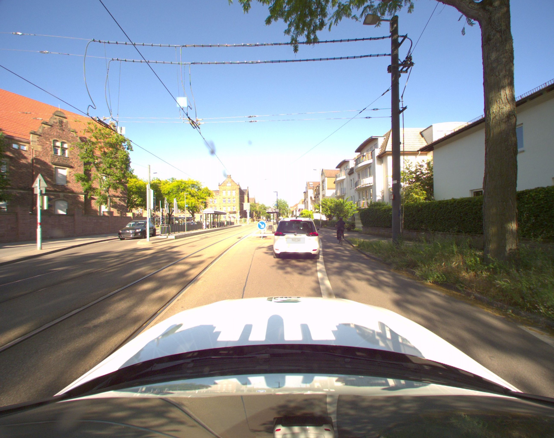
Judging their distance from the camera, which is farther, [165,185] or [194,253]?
[165,185]

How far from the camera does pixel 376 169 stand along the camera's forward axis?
80.7 ft

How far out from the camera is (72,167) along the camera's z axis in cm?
3160

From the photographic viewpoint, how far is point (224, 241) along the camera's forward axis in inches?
590

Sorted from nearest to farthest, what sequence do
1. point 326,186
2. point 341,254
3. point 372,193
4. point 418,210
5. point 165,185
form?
1. point 341,254
2. point 418,210
3. point 372,193
4. point 326,186
5. point 165,185

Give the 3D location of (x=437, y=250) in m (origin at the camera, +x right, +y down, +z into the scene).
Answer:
(4.20, 0.87, 5.56)

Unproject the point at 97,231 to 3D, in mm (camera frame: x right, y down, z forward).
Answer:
(-20247, 1446, 22889)

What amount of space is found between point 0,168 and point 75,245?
30.6 feet

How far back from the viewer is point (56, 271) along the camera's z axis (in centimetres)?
679

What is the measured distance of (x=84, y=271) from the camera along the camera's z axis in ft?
22.1

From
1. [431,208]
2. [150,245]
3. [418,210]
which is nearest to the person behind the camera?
[431,208]

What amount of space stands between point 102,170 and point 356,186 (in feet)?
119

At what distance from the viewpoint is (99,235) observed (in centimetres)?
2250

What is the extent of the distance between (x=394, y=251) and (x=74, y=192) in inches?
1709

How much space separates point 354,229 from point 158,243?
20944 millimetres

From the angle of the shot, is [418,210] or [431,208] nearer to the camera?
[431,208]

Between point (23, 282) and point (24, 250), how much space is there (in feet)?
28.2

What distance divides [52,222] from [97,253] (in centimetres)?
1289

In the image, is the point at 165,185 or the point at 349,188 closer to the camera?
the point at 349,188

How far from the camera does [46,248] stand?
1170cm

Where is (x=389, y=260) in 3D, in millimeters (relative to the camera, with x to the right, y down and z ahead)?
(3641, 1424, 6948)

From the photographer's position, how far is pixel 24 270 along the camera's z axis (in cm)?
693

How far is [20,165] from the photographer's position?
27587 millimetres
